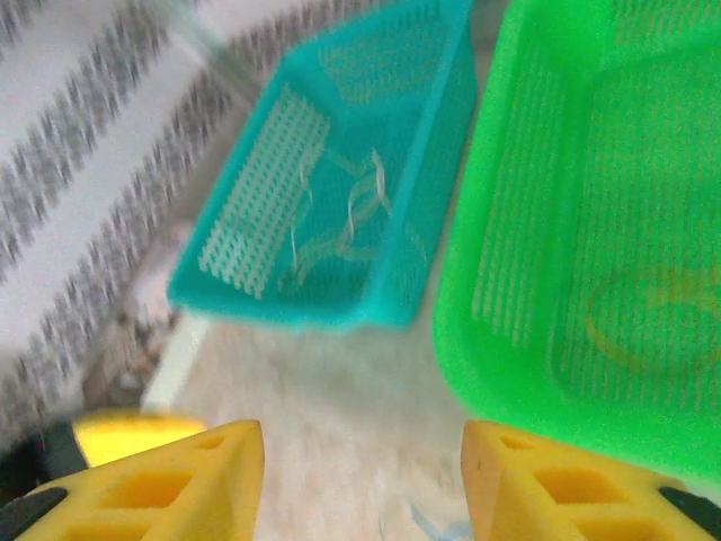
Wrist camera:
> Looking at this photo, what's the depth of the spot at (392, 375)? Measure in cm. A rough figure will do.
37 cm
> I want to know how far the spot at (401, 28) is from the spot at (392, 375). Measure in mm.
350 mm
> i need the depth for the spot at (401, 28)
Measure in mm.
456 mm
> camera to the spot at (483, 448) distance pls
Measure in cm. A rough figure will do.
8 cm
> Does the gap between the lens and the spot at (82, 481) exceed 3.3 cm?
yes
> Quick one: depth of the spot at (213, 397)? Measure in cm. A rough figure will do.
48 cm
